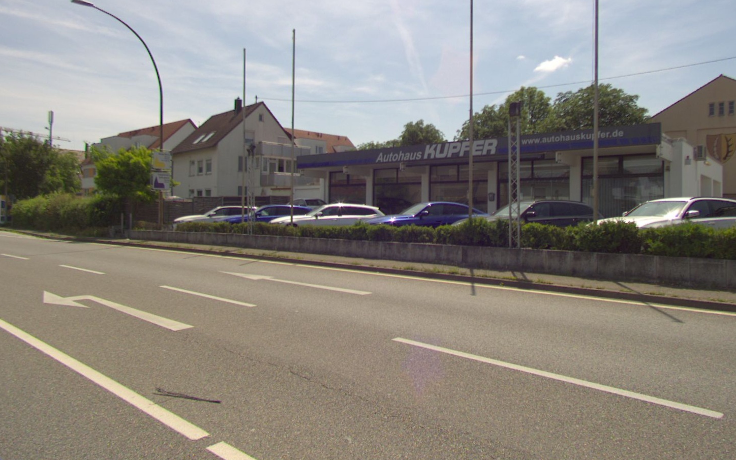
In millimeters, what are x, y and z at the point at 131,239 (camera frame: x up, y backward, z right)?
(-407, -23907, -10982)

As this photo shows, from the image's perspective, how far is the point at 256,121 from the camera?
163ft

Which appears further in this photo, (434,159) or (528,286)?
(434,159)

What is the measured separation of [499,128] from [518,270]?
39.7 metres

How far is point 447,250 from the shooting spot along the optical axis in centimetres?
1174

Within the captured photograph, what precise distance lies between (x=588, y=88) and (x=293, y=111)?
35220 mm

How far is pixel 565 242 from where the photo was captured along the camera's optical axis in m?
10.1

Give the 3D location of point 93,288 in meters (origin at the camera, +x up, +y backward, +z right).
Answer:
(-1.06, -9.78, -5.16)

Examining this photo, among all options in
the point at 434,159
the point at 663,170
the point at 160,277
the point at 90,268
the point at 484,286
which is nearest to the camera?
the point at 484,286

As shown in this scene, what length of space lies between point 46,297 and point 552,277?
8958mm

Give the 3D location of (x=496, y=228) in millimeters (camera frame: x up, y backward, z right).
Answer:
(35, -10957, 2787)

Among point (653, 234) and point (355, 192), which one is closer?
point (653, 234)

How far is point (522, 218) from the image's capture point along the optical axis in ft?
34.6

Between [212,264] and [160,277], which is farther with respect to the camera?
[212,264]

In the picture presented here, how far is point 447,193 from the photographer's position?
40.0m

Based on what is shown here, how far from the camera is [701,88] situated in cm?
4593

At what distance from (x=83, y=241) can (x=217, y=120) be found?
1320 inches

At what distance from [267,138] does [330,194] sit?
69.0 feet

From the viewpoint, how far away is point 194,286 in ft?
32.4

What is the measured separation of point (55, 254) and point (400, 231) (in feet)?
41.9

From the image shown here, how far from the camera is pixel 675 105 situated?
155 ft

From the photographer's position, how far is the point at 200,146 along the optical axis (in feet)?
163

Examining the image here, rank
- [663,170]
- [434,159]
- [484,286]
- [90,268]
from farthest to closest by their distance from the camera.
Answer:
[434,159], [663,170], [90,268], [484,286]
